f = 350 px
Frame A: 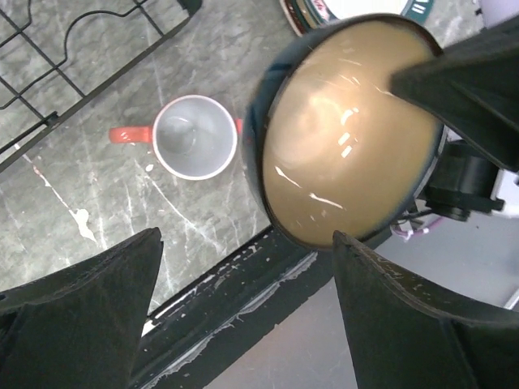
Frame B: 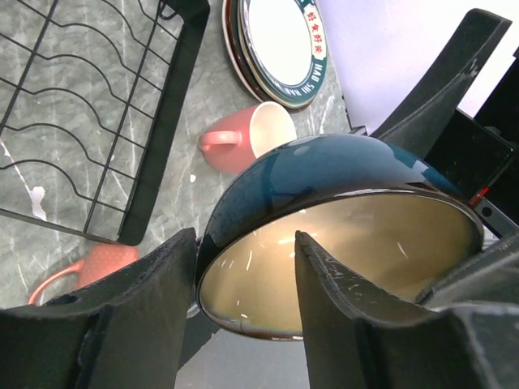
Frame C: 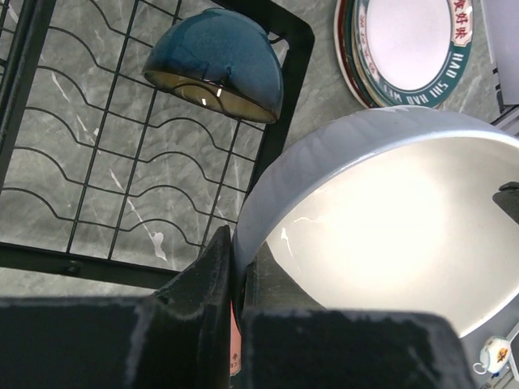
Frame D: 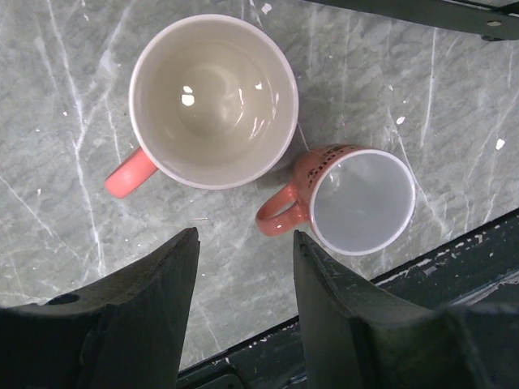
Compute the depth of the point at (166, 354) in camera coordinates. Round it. Approx. 10 centimeters
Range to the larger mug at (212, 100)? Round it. Approx. 26 centimeters
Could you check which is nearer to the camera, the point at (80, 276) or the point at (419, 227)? The point at (80, 276)
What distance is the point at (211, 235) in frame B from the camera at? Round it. Approx. 13 centimeters
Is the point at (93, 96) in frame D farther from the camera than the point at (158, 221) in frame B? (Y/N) N
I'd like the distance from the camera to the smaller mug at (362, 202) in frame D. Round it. Approx. 26 centimeters
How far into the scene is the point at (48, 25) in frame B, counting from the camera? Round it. Approx. 33 centimeters
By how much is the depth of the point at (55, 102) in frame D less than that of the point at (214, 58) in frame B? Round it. 23 centimeters
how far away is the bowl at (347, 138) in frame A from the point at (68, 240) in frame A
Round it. Approx. 28 centimeters
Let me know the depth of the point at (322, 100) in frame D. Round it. Approx. 28 centimeters
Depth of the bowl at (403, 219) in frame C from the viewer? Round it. Approx. 16 centimeters
